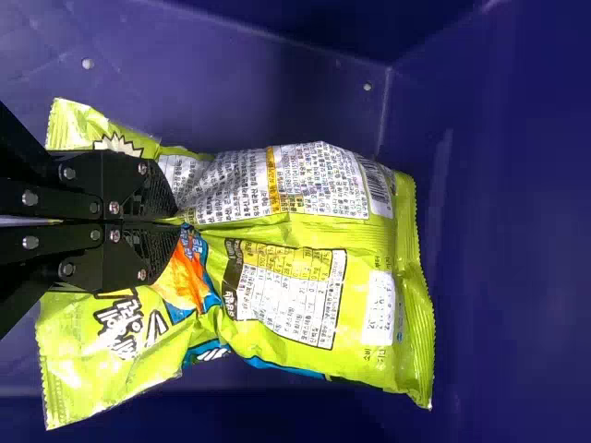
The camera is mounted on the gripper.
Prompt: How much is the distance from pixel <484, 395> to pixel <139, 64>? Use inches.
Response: It's about 11.3 in.

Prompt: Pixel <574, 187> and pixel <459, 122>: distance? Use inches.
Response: Around 3.5 in, point to point.

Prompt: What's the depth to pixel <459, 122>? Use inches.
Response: Somewhere near 9.4 in.

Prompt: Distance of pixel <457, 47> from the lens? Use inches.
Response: About 9.8 in.

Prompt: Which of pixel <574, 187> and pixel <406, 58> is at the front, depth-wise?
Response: Pixel <574, 187>, I think.

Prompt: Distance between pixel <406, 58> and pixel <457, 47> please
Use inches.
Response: About 2.0 in, straight-line.

